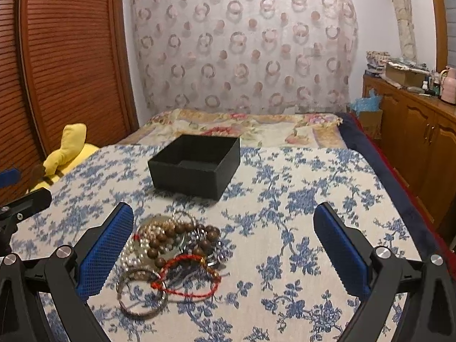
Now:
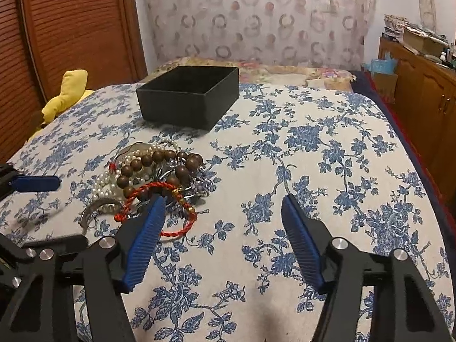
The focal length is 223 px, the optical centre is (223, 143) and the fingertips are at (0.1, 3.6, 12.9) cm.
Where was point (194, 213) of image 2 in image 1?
[219, 277]
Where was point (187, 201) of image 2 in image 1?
[211, 268]
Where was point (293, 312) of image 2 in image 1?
out of view
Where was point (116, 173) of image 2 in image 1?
[141, 244]
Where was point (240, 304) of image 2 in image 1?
out of view
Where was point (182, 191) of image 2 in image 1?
[206, 260]
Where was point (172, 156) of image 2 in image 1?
[192, 229]
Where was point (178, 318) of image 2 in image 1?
out of view
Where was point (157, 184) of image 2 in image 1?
[186, 257]
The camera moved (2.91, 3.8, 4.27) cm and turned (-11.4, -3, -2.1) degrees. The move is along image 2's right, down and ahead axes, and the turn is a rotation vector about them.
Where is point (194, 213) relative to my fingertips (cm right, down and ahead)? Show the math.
In image 1: (219, 277)
Lens distortion: significant, but it mostly cancels in the depth
Without the rotation = (219, 277) rotated by (11.4, 3, 2.1) degrees = (227, 222)
Disparity in x = 227 - 194 = 33 px
Pixels from centre = 227 - 223 = 4 px
Depth = (focal length · move right - pixels from centre · move ahead) / disparity = (223 · 2.91 - 4 · 4.27) / 33 = (648.93 - 17.08) / 33 = 631.85 / 33 = 19.1 cm
Right of the camera ≈ -2.6 cm
Down from the camera ≈ 6.3 cm
From the fingertips = (right, down, depth) - fingertips = (-2.6, 6.3, 19.1) - (0.1, 3.6, 12.9) = (-2.7, 2.7, 6.2) cm
If I closed now, would that point be between the fingertips? no
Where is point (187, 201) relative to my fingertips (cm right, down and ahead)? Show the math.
In image 1: (211, 268)
Lens distortion: significant, but it mostly cancels in the depth
Without the rotation = (211, 268) rotated by (11.4, 3, 2.1) degrees = (220, 214)
Disparity in x = 220 - 187 = 33 px
Pixels from centre = 220 - 223 = -3 px
Depth = (focal length · move right - pixels from centre · move ahead) / disparity = (223 · 2.91 - (-3) · 4.27) / 33 = (648.93 - (-12.81)) / 33 = 661.74 / 33 = 20.1 cm
Right of the camera ≈ -3.4 cm
Down from the camera ≈ 5.4 cm
From the fingertips = (right, down, depth) - fingertips = (-3.4, 5.4, 20.1) - (0.1, 3.6, 12.9) = (-3.5, 1.8, 7.2) cm
If I closed now, would that point be between the fingertips? no
